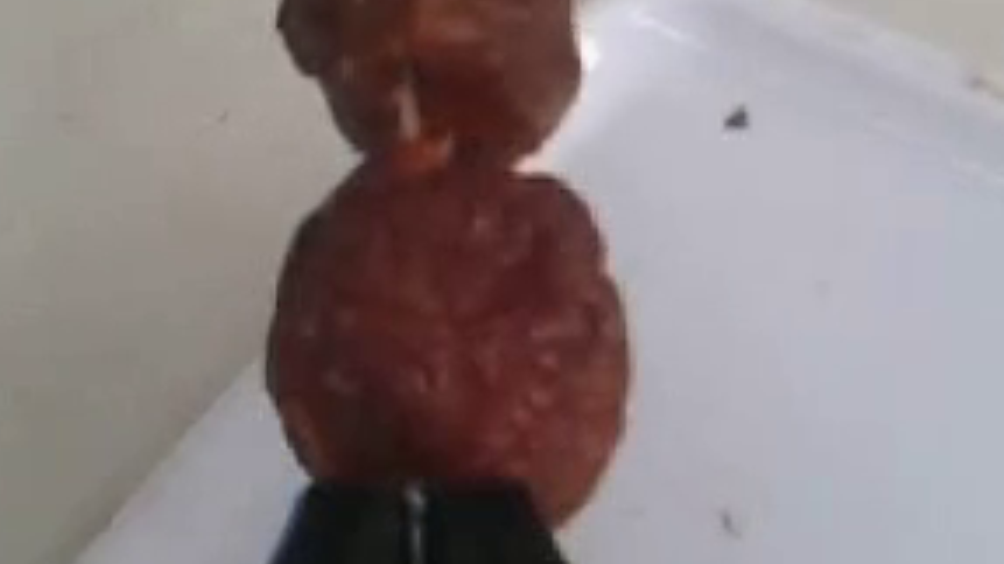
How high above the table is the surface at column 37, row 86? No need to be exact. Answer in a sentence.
Relative to the table, the height of the surface at column 37, row 86 is 0 centimetres.
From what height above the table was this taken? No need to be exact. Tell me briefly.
The lens's height over the table is 22 centimetres.
